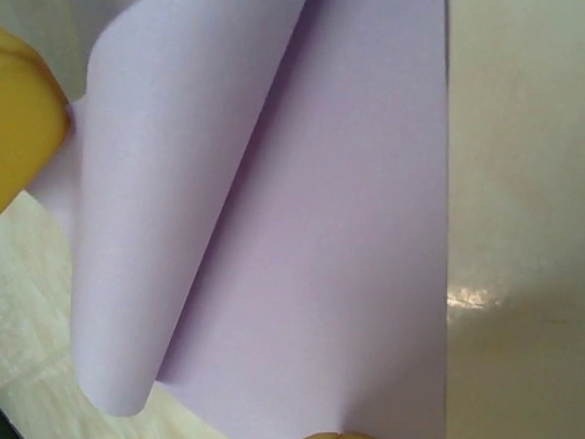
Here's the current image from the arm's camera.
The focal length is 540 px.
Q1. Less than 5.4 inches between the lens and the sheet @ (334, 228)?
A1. yes

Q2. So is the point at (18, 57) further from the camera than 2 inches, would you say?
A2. yes

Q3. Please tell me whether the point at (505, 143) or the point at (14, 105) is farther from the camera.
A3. That's the point at (14, 105).

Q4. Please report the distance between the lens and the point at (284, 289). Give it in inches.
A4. Roughly 3.7 inches from the viewpoint.

